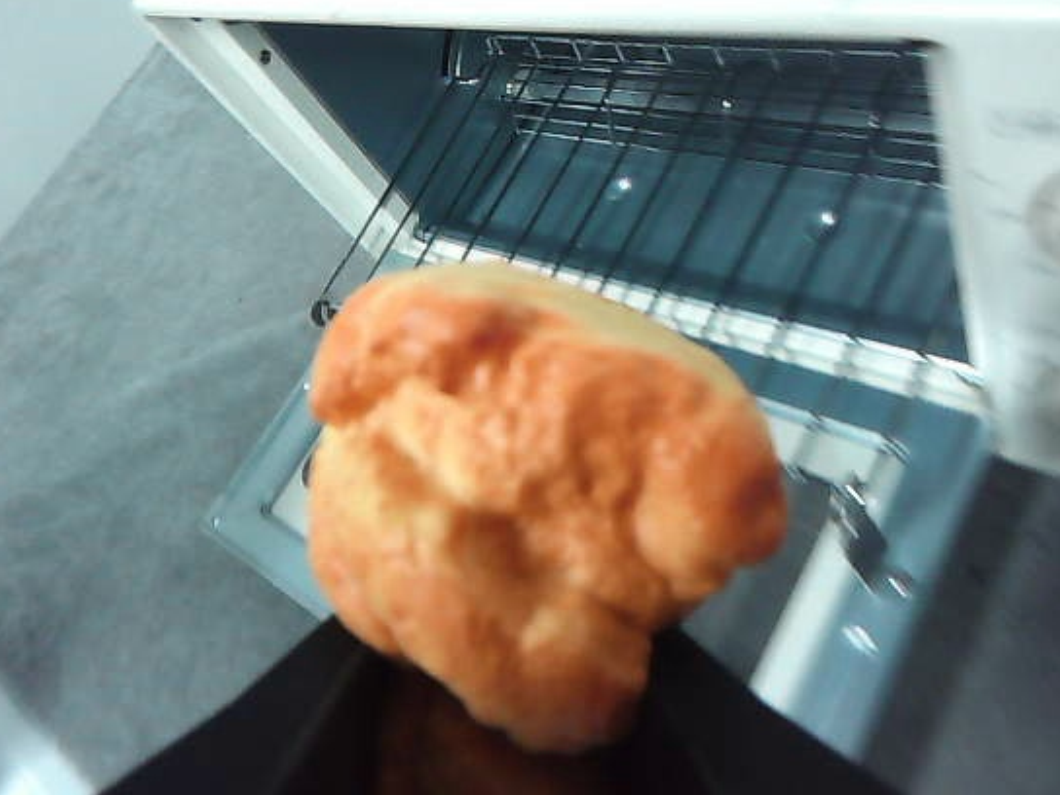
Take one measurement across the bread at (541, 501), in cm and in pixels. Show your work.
Actual span ≈ 4.5 cm
Edge pixels: (320, 347), (691, 605)
Span in the image = √((691 − 320)² + (605 − 347)²) = 452 px
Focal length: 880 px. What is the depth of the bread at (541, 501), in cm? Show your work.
Distance from the camera = focal length × actual span / span in the image = 880 × 4.5 / 452 = 8.8 cm
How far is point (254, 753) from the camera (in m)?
0.08
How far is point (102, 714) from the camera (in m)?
0.44
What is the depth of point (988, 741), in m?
0.27
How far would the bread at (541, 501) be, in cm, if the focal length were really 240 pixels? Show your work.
Distance from the camera = focal length × actual span / span in the image = 240 × 4.5 / 452 = 2.4 cm
